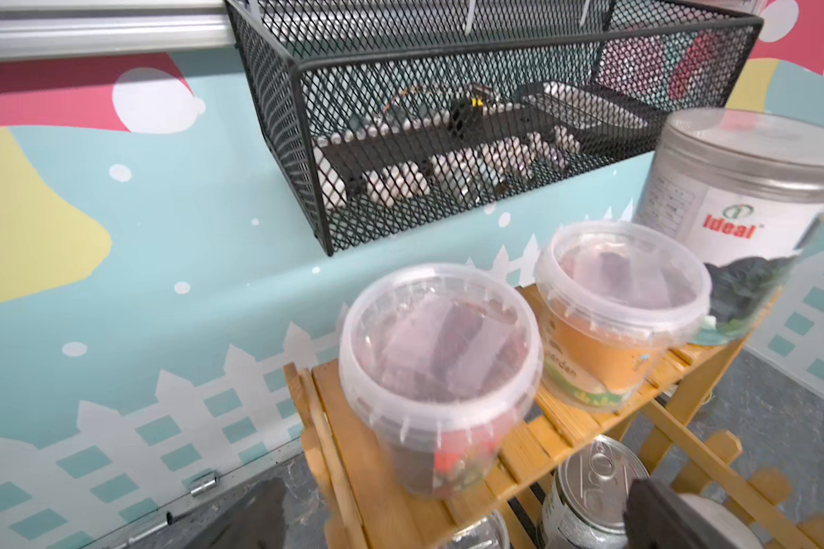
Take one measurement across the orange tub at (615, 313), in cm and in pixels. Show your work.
Real size ≈ 7.8 cm
Edges: (618, 221), (631, 397)
Apparent size = √((631 - 618)² + (397 - 221)²) = 176 px
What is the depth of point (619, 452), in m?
0.31
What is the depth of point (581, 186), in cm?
56.5
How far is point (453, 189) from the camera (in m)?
0.22
